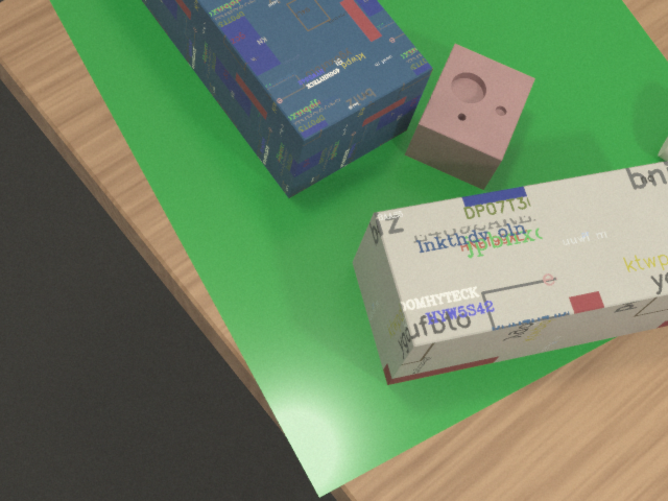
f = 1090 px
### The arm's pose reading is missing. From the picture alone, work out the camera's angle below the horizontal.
Approx. 65°

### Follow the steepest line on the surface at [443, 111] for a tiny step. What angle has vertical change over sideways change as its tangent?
Approx. 0°

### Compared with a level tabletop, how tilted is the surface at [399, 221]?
Approx. 0°

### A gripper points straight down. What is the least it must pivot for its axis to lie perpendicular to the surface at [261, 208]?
Approx. 0°

